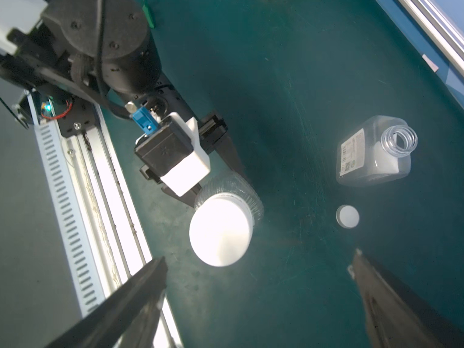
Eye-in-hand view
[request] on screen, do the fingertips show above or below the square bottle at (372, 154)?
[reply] below
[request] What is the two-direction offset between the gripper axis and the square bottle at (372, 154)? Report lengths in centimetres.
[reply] 15.7 to the right, 4.4 down
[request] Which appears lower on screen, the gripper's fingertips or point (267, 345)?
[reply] point (267, 345)
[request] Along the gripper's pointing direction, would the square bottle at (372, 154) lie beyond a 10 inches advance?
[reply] no
